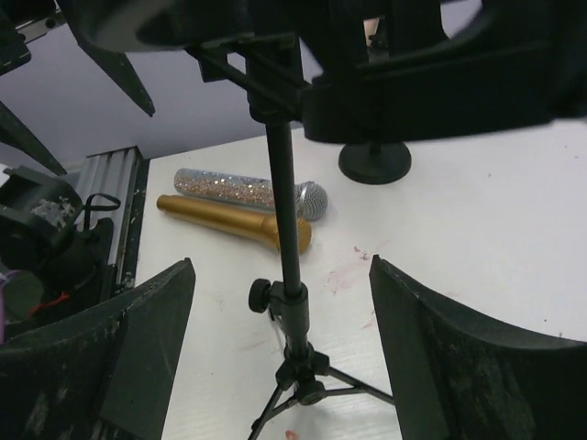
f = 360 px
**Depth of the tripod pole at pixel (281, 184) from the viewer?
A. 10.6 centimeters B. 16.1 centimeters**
B

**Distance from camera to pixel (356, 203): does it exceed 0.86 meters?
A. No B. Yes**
A

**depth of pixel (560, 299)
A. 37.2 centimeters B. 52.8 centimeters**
A

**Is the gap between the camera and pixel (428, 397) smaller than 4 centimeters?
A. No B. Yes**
A

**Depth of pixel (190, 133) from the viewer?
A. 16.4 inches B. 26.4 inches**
B

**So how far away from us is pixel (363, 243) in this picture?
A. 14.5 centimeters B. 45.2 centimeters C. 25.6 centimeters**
B

